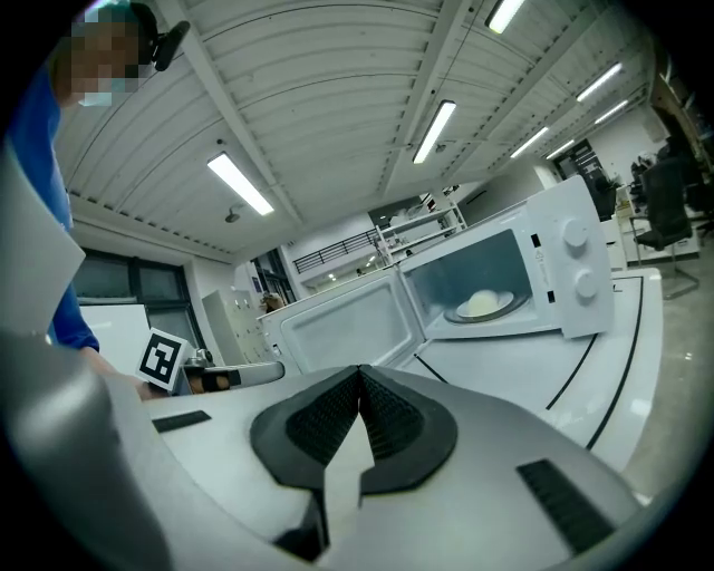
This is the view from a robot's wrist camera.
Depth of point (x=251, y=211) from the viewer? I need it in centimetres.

Depth: 245.0 centimetres.

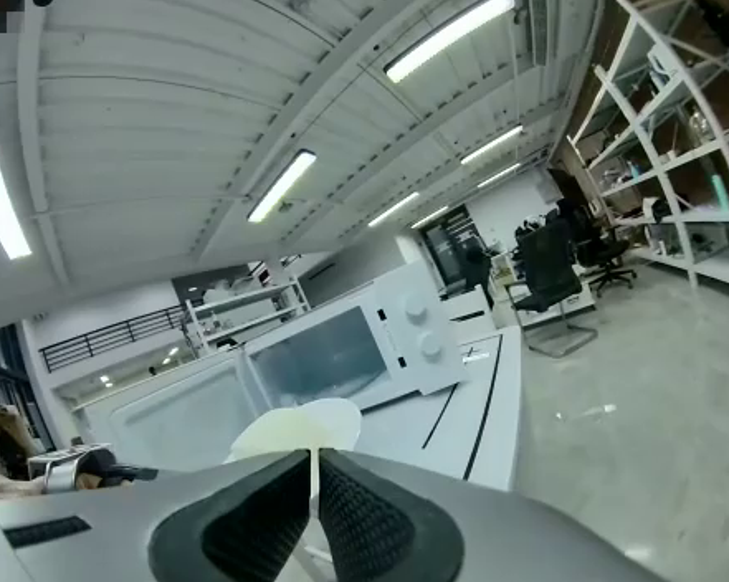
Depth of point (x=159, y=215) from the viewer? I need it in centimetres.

Depth: 225.0 centimetres.

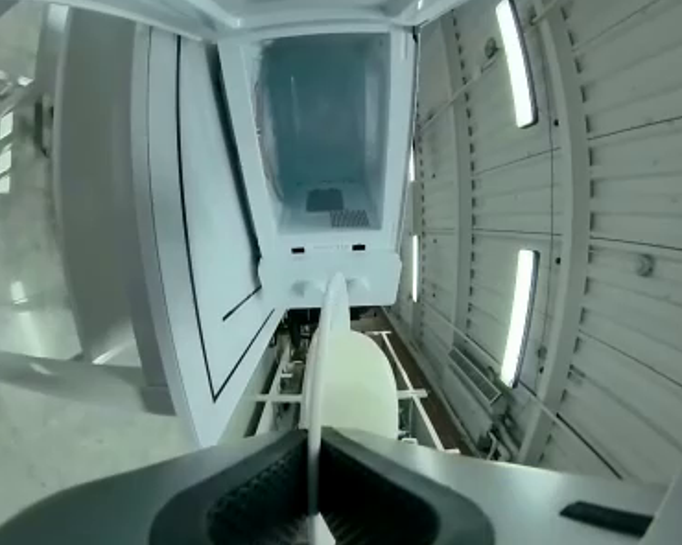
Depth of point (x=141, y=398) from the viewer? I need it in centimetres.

Depth: 24.9 centimetres.

